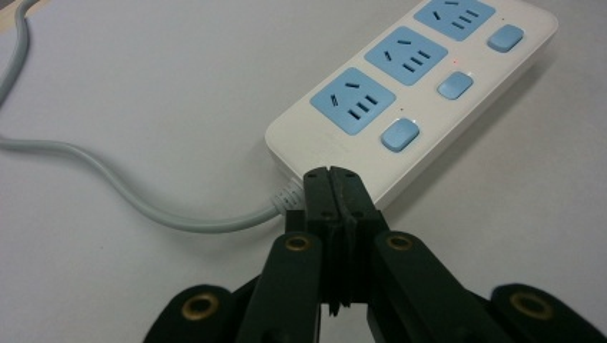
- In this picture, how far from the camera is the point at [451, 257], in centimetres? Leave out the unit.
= 15.0
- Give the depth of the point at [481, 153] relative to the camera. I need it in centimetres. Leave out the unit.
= 17.1
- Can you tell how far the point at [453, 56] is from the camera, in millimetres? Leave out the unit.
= 168
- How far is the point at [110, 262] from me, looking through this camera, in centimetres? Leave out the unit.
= 17.8
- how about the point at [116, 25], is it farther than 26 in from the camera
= no
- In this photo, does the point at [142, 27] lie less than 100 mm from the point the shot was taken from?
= no
